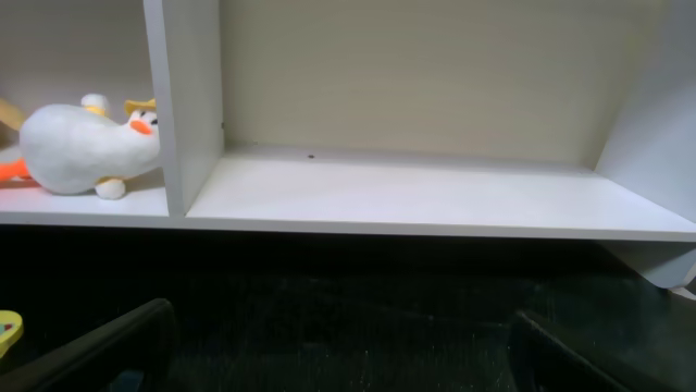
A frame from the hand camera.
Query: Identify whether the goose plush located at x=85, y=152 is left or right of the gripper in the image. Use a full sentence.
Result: The side of the gripper that the goose plush located at x=85, y=152 is on is the left.
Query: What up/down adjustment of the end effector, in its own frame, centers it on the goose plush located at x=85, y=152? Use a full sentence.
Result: The up/down offset of the goose plush located at x=85, y=152 from the tool axis, in the gripper frame, is 29 mm down.
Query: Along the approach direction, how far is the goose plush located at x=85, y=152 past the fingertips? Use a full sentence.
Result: Projected onto the approach axis, the distance from the fingertips to the goose plush located at x=85, y=152 comes to 194 mm.
